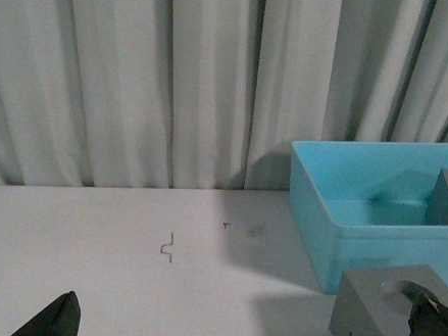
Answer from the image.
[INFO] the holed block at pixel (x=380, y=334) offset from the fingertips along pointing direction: 6.0 inches.
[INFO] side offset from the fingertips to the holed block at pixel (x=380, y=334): 5.3 inches right.
